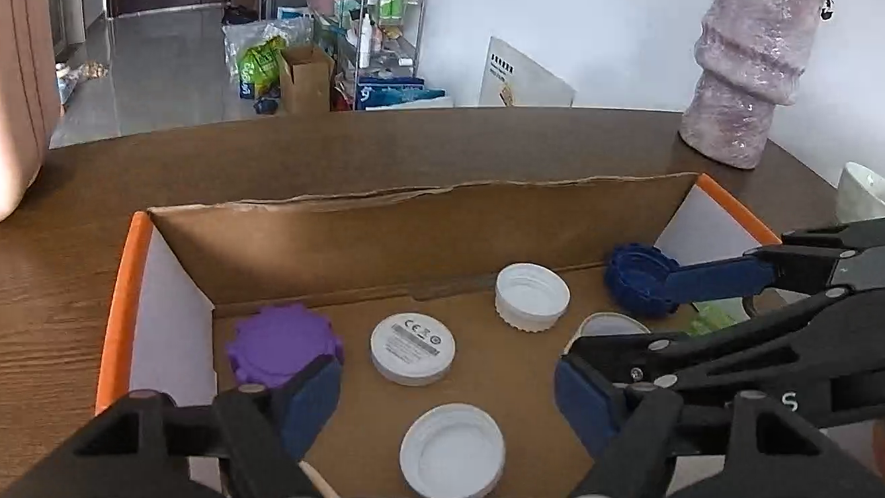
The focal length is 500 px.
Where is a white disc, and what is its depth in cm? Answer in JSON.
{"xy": [412, 348], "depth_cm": 22.7}
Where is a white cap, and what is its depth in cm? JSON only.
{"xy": [453, 454], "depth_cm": 18.3}
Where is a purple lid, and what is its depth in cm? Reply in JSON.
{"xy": [285, 347], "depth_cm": 20.5}
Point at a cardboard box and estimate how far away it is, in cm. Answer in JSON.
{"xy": [117, 303], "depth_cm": 14.3}
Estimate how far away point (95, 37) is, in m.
2.801
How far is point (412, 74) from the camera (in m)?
1.865
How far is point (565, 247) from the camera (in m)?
0.289
